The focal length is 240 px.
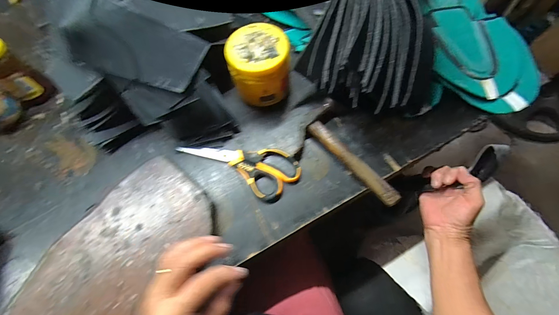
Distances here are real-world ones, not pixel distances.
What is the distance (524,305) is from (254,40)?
27.25 inches

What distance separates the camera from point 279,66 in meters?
0.356

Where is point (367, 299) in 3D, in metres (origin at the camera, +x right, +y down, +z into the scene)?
(0.178, 0.287, 0.488)

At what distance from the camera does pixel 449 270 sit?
0.352 meters

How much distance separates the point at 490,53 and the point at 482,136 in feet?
3.166

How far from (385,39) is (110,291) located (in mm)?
479

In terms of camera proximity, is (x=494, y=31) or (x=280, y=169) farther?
(x=494, y=31)

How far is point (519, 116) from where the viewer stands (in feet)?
3.956

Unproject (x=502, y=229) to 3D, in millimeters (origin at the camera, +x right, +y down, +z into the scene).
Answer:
(461, 148, 499)

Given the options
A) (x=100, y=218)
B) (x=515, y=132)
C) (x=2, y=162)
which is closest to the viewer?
(x=100, y=218)

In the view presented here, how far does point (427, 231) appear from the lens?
0.398 metres

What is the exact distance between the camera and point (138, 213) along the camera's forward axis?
34.5 centimetres

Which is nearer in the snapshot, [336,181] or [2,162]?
[336,181]

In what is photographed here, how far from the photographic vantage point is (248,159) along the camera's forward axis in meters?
0.381

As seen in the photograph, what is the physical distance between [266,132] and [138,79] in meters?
0.199

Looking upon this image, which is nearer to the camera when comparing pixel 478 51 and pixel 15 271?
pixel 15 271

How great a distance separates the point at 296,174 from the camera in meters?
0.367

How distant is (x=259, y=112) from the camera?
0.432 metres

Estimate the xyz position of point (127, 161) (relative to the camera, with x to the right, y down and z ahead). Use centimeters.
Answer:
(-25.5, 0.7, 40.5)

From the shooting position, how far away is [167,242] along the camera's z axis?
0.330 metres

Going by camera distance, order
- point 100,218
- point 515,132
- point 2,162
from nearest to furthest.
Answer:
point 100,218 → point 2,162 → point 515,132

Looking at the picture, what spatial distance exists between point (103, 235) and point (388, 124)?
45.8 cm

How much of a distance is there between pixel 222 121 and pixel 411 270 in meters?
0.461
